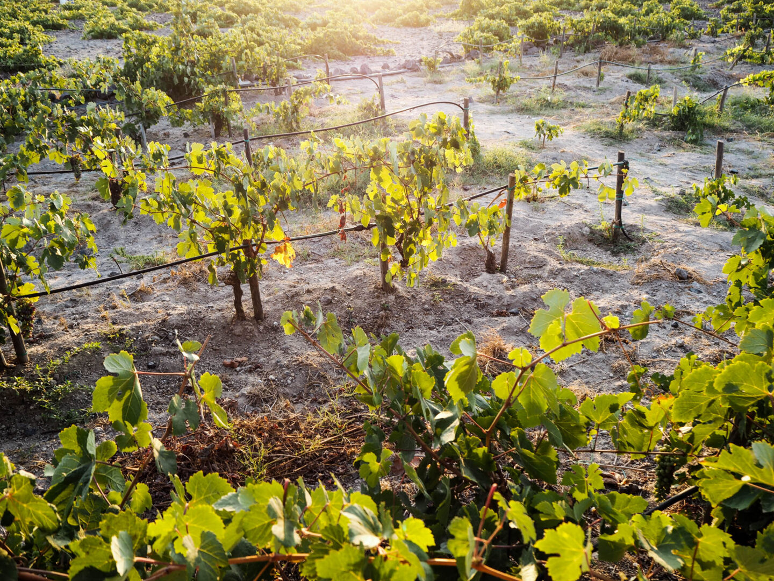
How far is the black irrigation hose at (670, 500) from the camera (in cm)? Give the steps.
Endpoints: (643, 515), (698, 487)
Physical size: about 20.0 cm
Apparent size = sqrt((698 - 643)^2 + (515 - 487)^2) = 62 px
Focal length: about 520 px
Depth = focal length * physical size / apparent size = 520 * 20.0 / 62 = 167.7 cm
